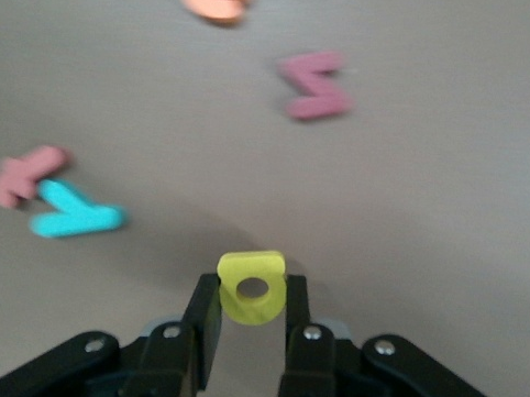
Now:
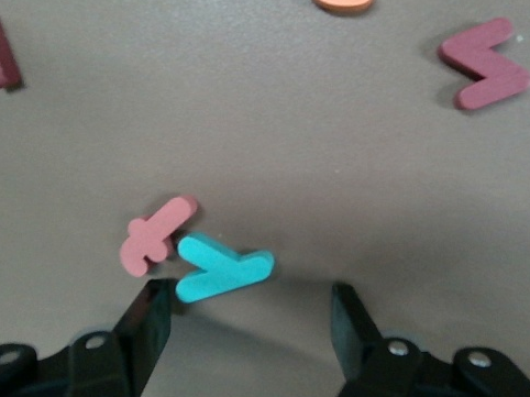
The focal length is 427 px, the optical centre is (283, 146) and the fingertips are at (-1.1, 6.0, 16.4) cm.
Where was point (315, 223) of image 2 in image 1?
[163, 189]
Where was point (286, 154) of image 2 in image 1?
[149, 128]
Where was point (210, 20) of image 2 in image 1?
[106, 7]
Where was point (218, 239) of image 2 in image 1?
[77, 188]
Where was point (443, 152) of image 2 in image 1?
[274, 148]
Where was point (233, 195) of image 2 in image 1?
[98, 154]
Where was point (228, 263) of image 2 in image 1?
[81, 208]
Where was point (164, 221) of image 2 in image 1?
[33, 164]
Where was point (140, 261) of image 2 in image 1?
[5, 193]
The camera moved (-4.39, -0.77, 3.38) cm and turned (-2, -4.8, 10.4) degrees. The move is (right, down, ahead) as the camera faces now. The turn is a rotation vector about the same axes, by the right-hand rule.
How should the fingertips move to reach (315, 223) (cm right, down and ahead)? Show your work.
Same point in image 1: (163, 189)
Lens distortion: small
With the camera's turn undone = (163, 189) rotated by (2, 4.8, -10.4) degrees = (209, 191)
Disparity in x = 209 - 315 = -106 px
Pixels from centre = 209 - 283 = -74 px
Depth = (focal length · move right - pixels from centre · move ahead) / disparity = (427 · (-4.39) - (-74) · 3.38) / (-106) = (-1874.53 - (-250.12)) / (-106) = -1624.41 / (-106) = 15.3 cm
Right of the camera = (x - centre x) · depth / focal length = (315 - 283) · 15.3 / 427 = 1.1 cm
Down from the camera = (y - centre y) · depth / focal length = (223 - 146) · 15.3 / 427 = 2.8 cm
From the fingertips = (right, down, depth) - fingertips = (1.1, 2.8, 15.3) - (-1.1, 6.0, 16.4) = (2.2, -3.2, -1.1) cm
If I closed now, would that point be between the fingertips? no
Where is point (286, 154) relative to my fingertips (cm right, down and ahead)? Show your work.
Same point in image 1: (149, 128)
Lens distortion: small
With the camera's turn undone = (149, 128) rotated by (2, 4.8, -10.4) degrees = (185, 134)
Disparity in x = 185 - 286 = -101 px
Pixels from centre = 185 - 283 = -98 px
Depth = (focal length · move right - pixels from centre · move ahead) / disparity = (427 · (-4.39) - (-98) · 3.38) / (-101) = (-1874.53 - (-331.24)) / (-101) = -1543.29 / (-101) = 15.3 cm
Right of the camera = (x - centre x) · depth / focal length = (286 - 283) · 15.3 / 427 = 0.1 cm
Down from the camera = (y - centre y) · depth / focal length = (154 - 146) · 15.3 / 427 = 0.3 cm
From the fingertips = (right, down, depth) - fingertips = (0.1, 0.3, 15.3) - (-1.1, 6.0, 16.4) = (1.2, -5.7, -1.1) cm
If I closed now, would that point be between the fingertips? no
